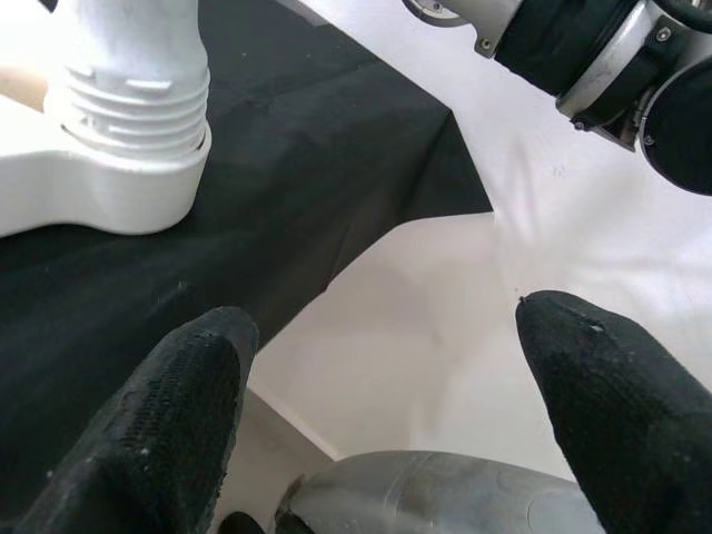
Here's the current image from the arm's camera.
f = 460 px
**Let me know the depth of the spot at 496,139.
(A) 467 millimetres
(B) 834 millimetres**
A

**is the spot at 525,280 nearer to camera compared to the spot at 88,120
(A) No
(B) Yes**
A

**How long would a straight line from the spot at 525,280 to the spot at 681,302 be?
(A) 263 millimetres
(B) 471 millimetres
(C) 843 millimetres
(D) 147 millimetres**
D

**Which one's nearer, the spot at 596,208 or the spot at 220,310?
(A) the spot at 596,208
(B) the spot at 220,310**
B

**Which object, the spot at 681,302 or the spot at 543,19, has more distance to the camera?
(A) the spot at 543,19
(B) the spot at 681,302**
B

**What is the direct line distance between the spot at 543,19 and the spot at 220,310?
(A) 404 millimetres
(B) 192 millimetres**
B

